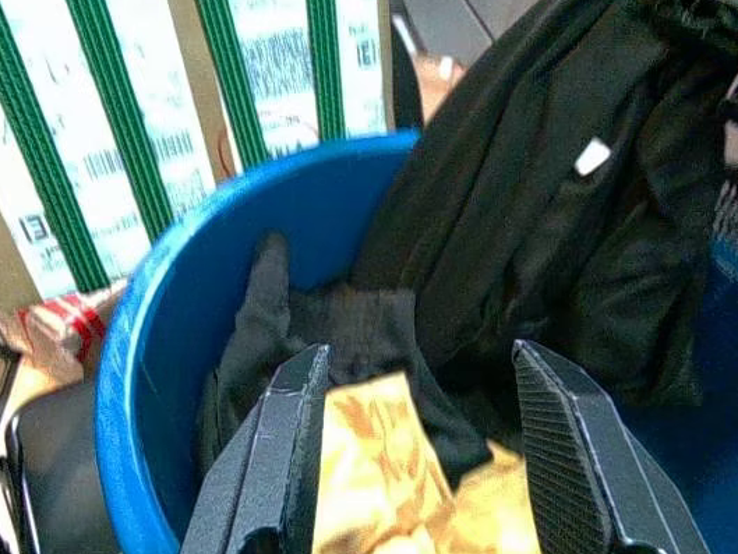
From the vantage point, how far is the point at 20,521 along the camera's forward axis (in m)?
0.432

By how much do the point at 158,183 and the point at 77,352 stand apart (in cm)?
52.9

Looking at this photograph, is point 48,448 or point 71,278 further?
point 48,448

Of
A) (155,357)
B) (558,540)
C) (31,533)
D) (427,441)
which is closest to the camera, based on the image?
(558,540)

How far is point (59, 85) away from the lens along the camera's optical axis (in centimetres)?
24.8

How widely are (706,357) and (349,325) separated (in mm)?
187

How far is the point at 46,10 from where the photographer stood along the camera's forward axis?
0.781 feet

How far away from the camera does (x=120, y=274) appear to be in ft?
0.936

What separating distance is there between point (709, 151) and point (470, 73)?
116mm

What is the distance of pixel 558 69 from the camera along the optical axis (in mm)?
268

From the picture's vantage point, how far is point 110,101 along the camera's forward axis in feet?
0.855

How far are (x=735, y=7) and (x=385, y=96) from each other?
0.177 metres

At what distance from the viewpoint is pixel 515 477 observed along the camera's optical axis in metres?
0.309

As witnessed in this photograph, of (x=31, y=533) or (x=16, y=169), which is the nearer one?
(x=16, y=169)

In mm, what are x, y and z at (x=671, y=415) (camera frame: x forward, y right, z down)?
(317, 168, 77)

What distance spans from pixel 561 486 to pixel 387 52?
0.299m

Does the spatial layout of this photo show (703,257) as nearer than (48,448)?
Yes

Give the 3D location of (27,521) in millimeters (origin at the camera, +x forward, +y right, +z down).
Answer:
(436, -271, 194)

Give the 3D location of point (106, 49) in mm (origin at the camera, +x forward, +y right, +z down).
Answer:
(254, -118, -102)

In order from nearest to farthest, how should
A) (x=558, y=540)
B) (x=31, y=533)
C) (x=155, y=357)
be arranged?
(x=558, y=540) → (x=155, y=357) → (x=31, y=533)

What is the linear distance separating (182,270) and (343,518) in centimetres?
13.1

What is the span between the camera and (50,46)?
0.796 feet

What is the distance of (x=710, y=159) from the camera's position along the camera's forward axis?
10.14 inches
